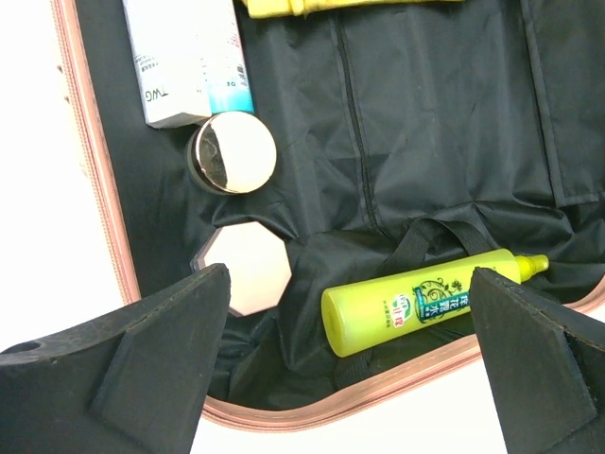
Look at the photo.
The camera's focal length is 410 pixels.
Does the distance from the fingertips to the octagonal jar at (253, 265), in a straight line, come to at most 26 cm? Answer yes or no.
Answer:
Yes.
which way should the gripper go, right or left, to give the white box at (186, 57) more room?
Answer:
Right.
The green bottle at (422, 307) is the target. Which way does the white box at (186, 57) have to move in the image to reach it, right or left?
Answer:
Right.
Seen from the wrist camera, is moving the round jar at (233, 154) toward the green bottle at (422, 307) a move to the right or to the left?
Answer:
Right.
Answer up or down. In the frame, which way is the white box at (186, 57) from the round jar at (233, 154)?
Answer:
Up.
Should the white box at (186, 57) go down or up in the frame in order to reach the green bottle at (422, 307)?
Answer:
Down.
